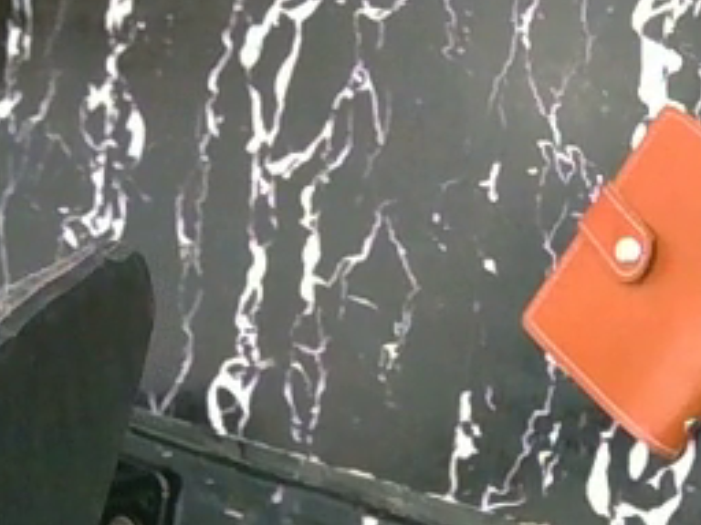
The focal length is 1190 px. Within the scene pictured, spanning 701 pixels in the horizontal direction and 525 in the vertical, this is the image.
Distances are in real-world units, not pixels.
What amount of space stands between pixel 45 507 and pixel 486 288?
0.376 meters

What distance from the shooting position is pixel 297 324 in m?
0.556

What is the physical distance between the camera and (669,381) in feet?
1.371

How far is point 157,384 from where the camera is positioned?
61.3cm

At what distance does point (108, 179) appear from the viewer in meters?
0.650

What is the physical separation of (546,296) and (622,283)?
0.113 ft

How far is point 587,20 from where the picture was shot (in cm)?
46.7

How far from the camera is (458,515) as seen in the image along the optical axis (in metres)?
0.493

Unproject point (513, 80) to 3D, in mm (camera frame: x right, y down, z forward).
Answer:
(69, -76, 489)

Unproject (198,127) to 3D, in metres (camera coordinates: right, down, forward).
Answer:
(-0.074, -0.069, 0.609)

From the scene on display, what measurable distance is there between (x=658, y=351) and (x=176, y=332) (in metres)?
0.268

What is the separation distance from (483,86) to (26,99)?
1.028ft

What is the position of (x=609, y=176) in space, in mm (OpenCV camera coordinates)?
(102, -34, 457)

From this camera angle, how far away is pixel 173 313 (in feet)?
1.998

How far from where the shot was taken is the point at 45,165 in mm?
685

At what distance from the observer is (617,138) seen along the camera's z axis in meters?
0.455

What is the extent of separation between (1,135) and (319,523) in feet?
1.025

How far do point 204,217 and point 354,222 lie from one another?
0.096m
